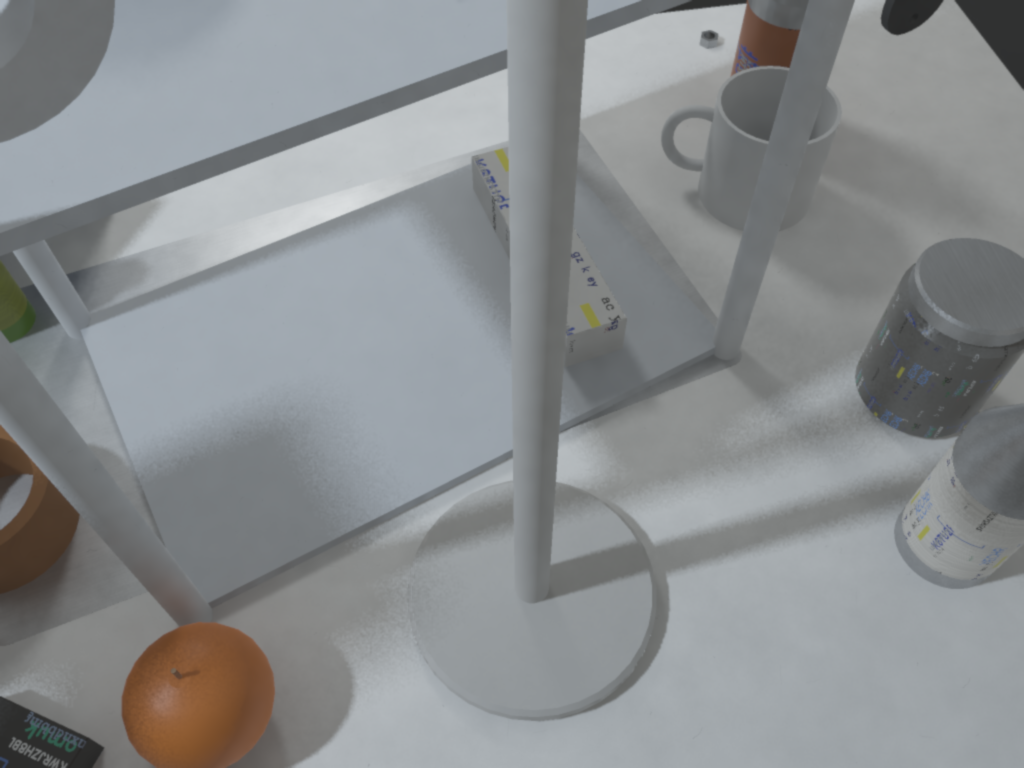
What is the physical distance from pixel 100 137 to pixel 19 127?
0.179 meters

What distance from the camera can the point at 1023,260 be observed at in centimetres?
55.4

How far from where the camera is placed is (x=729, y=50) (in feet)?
2.822

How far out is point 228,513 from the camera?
1.903 feet

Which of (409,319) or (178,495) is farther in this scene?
(409,319)

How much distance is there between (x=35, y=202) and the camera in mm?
308

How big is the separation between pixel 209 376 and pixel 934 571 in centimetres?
48.9

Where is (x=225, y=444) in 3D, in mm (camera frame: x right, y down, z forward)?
(-191, 40, 609)

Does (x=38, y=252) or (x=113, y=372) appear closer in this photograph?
(x=38, y=252)

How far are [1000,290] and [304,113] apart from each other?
0.422 meters

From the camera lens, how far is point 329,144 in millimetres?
790

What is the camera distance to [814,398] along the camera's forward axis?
0.637 meters

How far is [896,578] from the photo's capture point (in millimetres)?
561

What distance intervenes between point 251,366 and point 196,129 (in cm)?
33.4

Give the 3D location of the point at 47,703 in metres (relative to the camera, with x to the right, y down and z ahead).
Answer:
(-0.266, 0.183, 0.523)

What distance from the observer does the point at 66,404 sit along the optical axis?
2.096ft

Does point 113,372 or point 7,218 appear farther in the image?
point 113,372

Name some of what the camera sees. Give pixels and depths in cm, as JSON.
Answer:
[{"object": "jar", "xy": [945, 338], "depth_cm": 54.1}]
